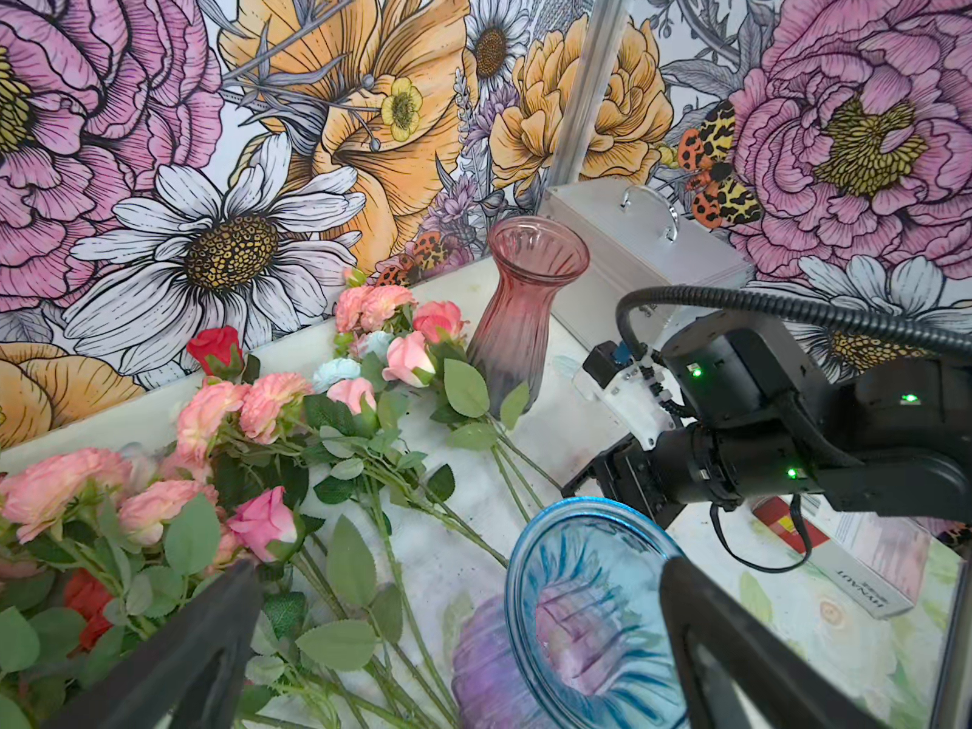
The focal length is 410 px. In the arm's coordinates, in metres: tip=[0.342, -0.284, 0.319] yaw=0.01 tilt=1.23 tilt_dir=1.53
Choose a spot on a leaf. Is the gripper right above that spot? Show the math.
Leaf: at (338, 644)
Going straight down, the gripper lands at: (412, 710)
Error right in the image ~ -0.060 m
Error up in the image ~ 0.033 m
Image right, in the arm's axes = (cos(yaw), sin(yaw)) = (cos(0.01), sin(0.01)) = (1.000, 0.010)
Image up, in the arm's axes = (-sin(yaw), cos(yaw)) = (-0.010, 1.000)
Move = error right * image right + error up * image up = -0.060 * (1.000, 0.010) + 0.033 * (-0.010, 1.000) = (-0.060, 0.032) m
Goal = tip + move = (0.342, -0.284) + (-0.060, 0.032) = (0.282, -0.252) m
Distance to move = sqrt((-0.060)**2 + 0.032**2) = 0.068 m
Lined up (within 0.02 m)? 0.068 >= 0.02, so no
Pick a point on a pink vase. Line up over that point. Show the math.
Pink vase: at (540, 251)
Going straight down, the gripper lands at: (412, 710)
Error right in the image ~ 0.089 m
Error up in the image ~ 0.313 m
Image right, in the arm's axes = (cos(yaw), sin(yaw)) = (cos(0.01), sin(0.01)) = (1.000, 0.010)
Image up, in the arm's axes = (-sin(yaw), cos(yaw)) = (-0.010, 1.000)
Move = error right * image right + error up * image up = 0.089 * (1.000, 0.010) + 0.313 * (-0.010, 1.000) = (0.086, 0.314) m
Goal = tip + move = (0.342, -0.284) + (0.086, 0.314) = (0.428, 0.030) m
Distance to move = sqrt(0.086**2 + 0.314**2) = 0.326 m
Lined up already (within 0.02 m)? 0.326 >= 0.02, so no
